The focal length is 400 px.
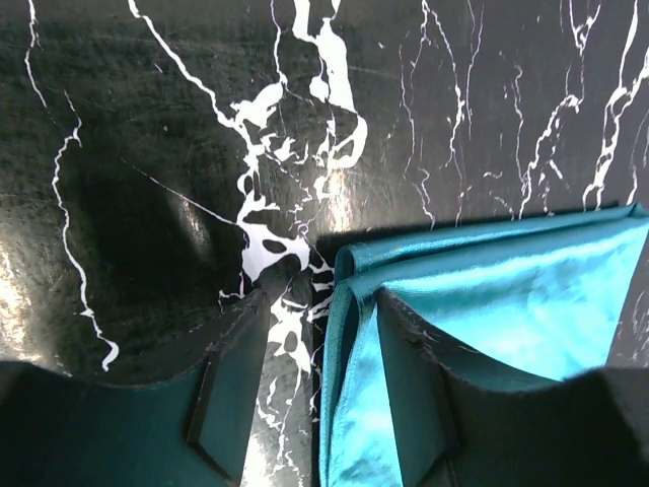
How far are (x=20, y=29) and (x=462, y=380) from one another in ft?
0.43

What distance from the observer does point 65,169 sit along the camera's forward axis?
0.11 m

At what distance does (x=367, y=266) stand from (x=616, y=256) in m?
0.20

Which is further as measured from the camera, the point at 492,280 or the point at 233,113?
the point at 492,280

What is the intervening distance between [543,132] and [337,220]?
0.13m

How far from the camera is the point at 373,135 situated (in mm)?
157

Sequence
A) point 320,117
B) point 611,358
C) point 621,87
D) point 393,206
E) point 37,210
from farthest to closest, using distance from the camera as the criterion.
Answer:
1. point 611,358
2. point 621,87
3. point 393,206
4. point 320,117
5. point 37,210

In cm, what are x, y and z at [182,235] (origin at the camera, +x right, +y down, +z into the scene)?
(-4.8, -0.4, 13.2)

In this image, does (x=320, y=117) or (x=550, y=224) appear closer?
(x=320, y=117)

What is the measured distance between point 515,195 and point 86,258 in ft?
0.65

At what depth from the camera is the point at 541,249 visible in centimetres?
21.6

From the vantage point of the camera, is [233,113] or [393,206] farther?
[393,206]

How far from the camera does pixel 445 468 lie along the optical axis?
7.5 cm

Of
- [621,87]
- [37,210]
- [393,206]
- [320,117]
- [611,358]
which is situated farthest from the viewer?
[611,358]

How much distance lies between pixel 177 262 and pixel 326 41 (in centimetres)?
9.2

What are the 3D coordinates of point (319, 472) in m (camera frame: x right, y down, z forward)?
(-0.003, 0.110, 0.192)

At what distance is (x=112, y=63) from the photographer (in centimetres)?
11.0

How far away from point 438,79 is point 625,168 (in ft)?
0.57

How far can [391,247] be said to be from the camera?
0.17 meters

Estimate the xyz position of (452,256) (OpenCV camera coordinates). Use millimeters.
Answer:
(60, 4, 188)

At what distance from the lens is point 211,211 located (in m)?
0.13

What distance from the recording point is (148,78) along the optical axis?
115mm

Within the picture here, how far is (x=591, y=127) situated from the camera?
226mm
